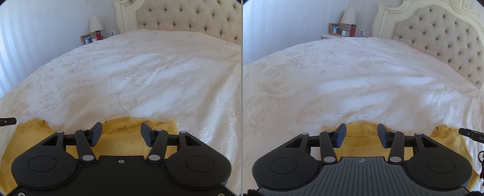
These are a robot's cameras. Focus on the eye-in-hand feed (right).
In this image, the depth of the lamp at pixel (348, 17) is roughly 1143 mm.
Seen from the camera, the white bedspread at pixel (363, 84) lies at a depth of 333 mm.
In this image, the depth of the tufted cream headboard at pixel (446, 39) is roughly 807 mm.
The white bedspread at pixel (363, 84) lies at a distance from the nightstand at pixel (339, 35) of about 1247 mm.
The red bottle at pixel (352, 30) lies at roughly 1082 mm from the camera.
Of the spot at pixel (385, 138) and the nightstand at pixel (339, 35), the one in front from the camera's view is the spot at pixel (385, 138).
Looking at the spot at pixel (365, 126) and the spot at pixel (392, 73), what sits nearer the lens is the spot at pixel (365, 126).
